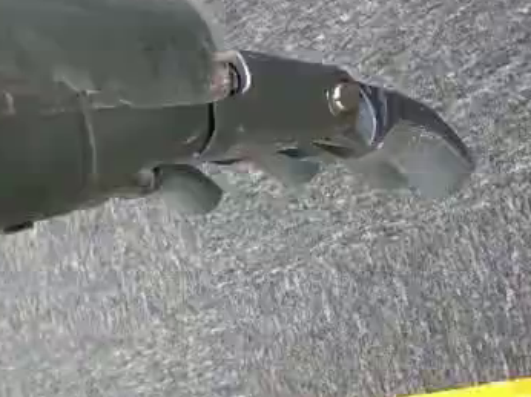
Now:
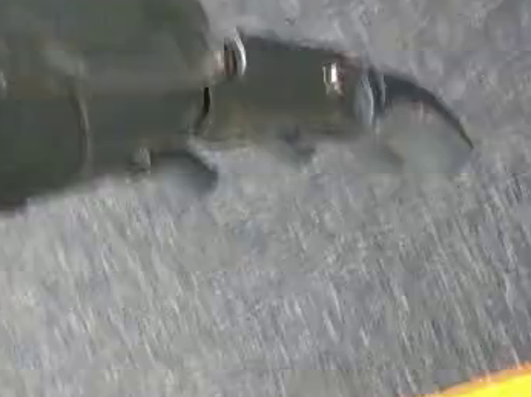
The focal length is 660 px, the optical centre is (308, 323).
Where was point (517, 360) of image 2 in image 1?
[506, 368]
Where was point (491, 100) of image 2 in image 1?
[520, 100]
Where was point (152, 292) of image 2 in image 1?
[154, 241]
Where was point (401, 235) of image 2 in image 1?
[409, 223]
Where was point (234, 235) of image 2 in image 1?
[242, 197]
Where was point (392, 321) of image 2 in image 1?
[387, 307]
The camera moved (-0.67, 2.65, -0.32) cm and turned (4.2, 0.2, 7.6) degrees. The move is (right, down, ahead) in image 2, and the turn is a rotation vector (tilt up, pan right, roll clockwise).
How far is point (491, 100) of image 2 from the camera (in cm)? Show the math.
Match in image 1: (520, 100)
Lens distortion: small
Without the rotation = (520, 100) rotated by (-4.2, -0.2, -7.6) degrees = (485, 128)
Shift in y = 128 - 100 = 28 px
Pixels from centre = 128 - 323 = -195 px
Depth = (focal length * move down - pixels from centre * move ahead) / shift = (660 * 2.65 - (-195) * (-0.32)) / 28 = (1749 - 62.4) / 28 = 1686.6 / 28 = 60.2 cm
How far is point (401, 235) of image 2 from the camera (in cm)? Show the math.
Match in image 1: (409, 223)
Lens distortion: small
Without the rotation = (409, 223) rotated by (-4.2, -0.2, -7.6) degrees = (395, 260)
Shift in y = 260 - 235 = 25 px
Pixels from centre = 260 - 323 = -63 px
Depth = (focal length * move down - pixels from centre * move ahead) / shift = (660 * 2.65 - (-63) * (-0.32)) / 25 = (1749 - 20.16) / 25 = 1728.84 / 25 = 69.2 cm
